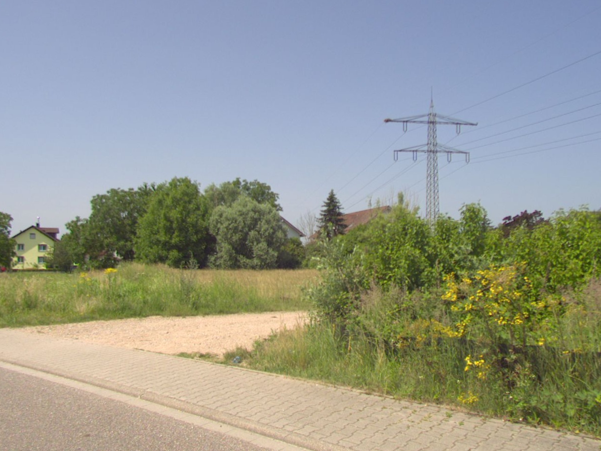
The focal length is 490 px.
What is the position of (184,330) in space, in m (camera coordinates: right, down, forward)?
(-2.31, 2.04, 9.66)

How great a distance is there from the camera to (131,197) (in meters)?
63.3

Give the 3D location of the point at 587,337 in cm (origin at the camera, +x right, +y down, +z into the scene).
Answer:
(258, 98, 448)

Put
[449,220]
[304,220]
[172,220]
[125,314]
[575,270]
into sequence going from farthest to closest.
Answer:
[304,220] > [172,220] > [125,314] > [449,220] > [575,270]

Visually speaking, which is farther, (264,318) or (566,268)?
(264,318)

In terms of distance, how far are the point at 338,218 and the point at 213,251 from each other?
22.7m

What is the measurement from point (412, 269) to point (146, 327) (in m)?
5.98

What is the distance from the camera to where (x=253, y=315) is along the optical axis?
45.7 ft

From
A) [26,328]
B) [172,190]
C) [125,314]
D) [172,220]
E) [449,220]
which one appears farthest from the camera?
[172,190]

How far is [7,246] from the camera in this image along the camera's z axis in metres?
69.1

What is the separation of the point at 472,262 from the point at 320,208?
69683 mm

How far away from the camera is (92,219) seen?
2407 inches

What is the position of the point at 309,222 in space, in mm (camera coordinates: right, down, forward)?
(1314, -457, 70360)

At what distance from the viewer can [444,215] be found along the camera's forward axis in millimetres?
7215

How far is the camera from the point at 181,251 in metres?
56.0

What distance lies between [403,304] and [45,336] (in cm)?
689

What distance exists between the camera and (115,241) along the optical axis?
6062 centimetres

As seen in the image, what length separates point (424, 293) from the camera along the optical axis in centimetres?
617

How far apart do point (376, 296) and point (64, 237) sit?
68634mm

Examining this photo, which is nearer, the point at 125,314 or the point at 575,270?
the point at 575,270

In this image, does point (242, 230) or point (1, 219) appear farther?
point (1, 219)

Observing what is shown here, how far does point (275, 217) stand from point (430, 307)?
54.6 metres

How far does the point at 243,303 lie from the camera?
1549 cm
